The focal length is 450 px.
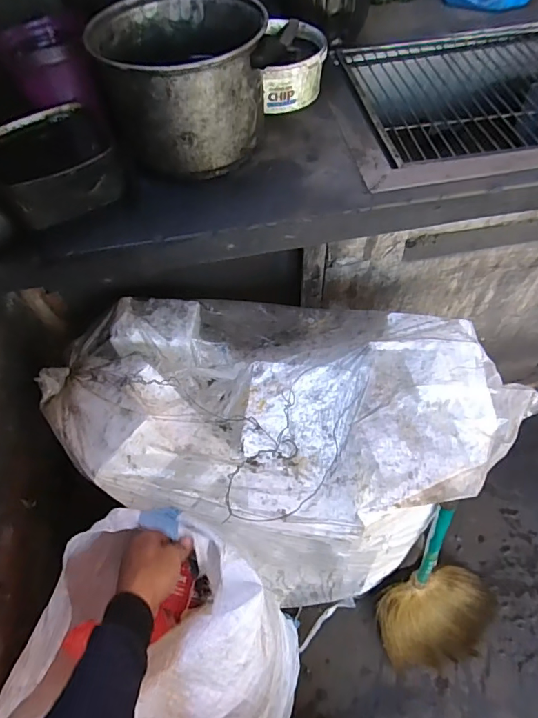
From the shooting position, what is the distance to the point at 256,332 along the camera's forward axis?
83.9cm

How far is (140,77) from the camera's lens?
22.80 inches

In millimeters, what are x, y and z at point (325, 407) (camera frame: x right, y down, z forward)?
(85, 74, 682)

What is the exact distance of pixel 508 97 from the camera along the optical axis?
873mm

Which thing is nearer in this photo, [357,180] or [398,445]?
[398,445]

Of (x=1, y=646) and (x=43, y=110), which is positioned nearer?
(x=1, y=646)

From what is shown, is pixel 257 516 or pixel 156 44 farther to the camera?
pixel 156 44

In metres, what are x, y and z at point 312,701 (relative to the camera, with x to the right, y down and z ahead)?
(0.106, 0.843, 1.129)

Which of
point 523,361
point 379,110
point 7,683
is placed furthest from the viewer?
point 523,361

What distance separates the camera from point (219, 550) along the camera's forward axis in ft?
2.039

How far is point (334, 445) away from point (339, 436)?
1.6cm

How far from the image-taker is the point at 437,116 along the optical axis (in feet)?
2.717

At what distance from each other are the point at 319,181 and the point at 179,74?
0.856ft

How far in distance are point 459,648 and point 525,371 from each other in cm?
80.1

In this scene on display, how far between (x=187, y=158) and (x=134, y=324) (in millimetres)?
289

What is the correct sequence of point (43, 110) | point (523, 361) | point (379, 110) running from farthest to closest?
1. point (523, 361)
2. point (379, 110)
3. point (43, 110)

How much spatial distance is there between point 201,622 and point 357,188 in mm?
655

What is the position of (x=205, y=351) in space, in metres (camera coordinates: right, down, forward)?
(-0.114, -0.014, 0.795)

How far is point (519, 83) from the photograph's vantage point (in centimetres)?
91.8

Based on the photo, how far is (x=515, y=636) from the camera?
3.896ft

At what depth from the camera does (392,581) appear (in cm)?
116.3

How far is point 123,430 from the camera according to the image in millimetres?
657

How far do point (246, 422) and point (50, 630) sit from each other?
15.02 inches
